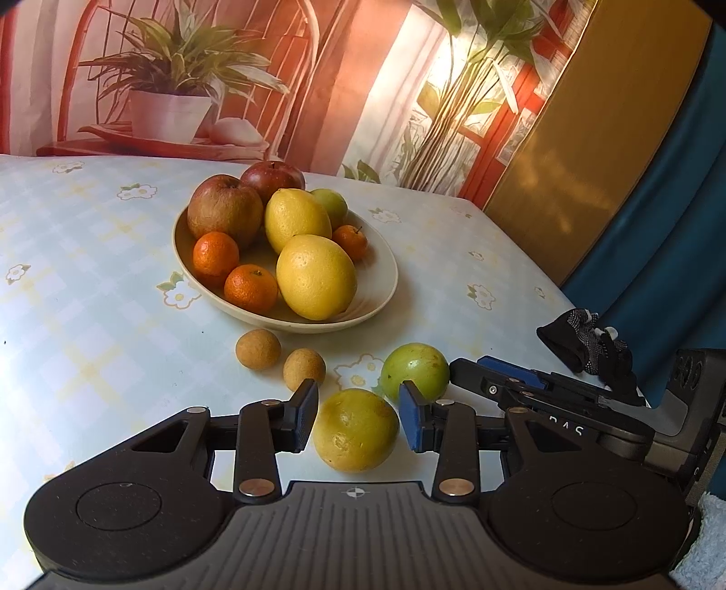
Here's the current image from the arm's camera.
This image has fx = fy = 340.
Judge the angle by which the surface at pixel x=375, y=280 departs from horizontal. 41°
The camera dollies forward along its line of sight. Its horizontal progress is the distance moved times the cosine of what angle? 38°
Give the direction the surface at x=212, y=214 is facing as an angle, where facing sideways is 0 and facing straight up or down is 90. 25°
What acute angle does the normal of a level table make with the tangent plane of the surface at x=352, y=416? 64°
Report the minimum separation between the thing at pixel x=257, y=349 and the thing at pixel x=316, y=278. 25 mm
